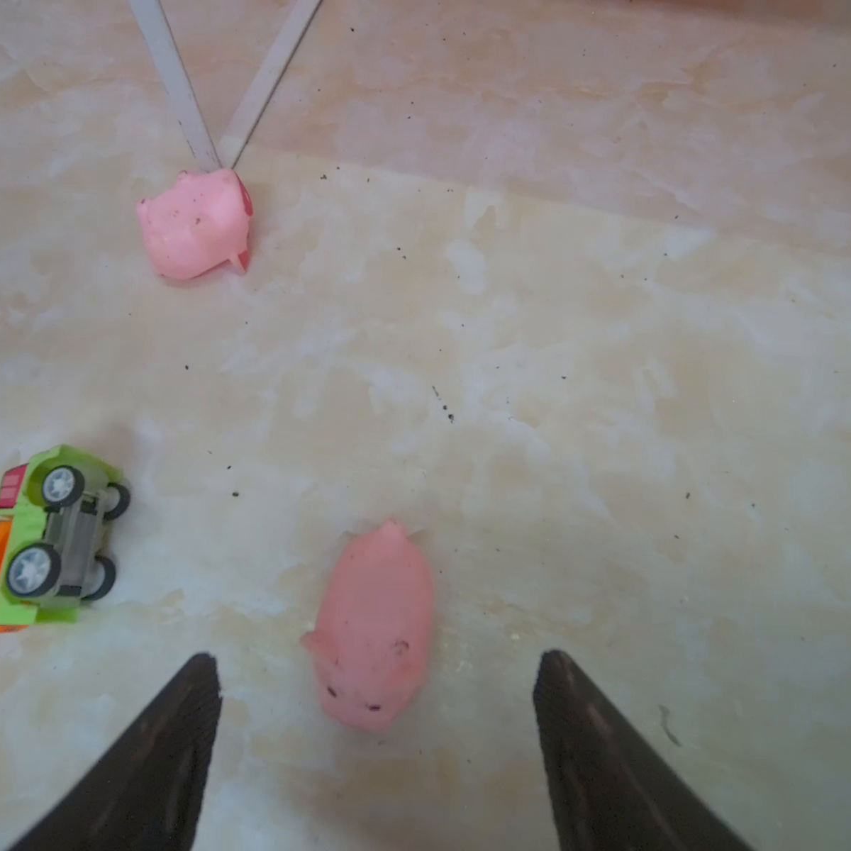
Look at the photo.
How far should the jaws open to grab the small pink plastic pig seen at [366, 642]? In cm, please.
3.0 cm

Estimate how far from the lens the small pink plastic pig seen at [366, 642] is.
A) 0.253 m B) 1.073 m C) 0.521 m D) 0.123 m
D) 0.123 m

